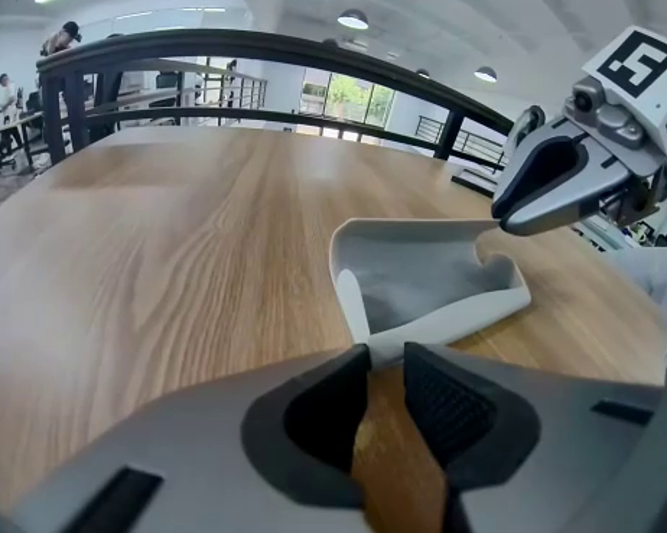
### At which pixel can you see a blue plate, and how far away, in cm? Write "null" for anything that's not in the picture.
null

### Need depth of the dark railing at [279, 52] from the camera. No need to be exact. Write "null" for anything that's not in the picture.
45 cm

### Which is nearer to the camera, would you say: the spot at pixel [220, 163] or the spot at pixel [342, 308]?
the spot at pixel [342, 308]

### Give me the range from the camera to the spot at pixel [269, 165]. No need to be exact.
33 cm

